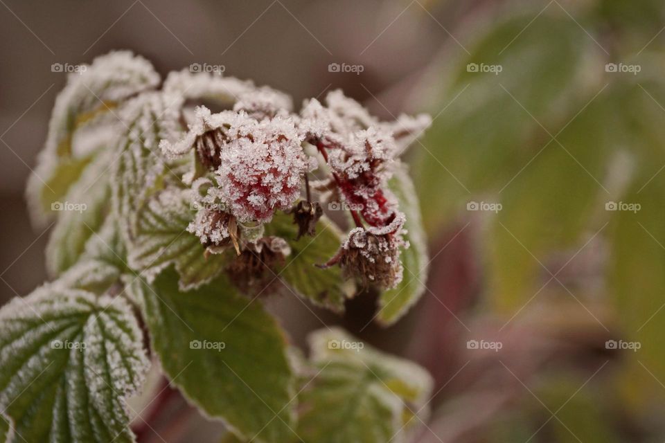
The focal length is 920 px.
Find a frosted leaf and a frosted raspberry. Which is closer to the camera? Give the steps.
Frosted leaf: at (77, 112), depth ≈ 18.6 cm
Frosted raspberry: at (262, 167), depth ≈ 14.1 cm
Compare the depths: 14.1 < 18.6
Closer: frosted raspberry
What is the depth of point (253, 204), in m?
0.14
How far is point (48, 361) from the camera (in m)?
0.16
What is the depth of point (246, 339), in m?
0.18
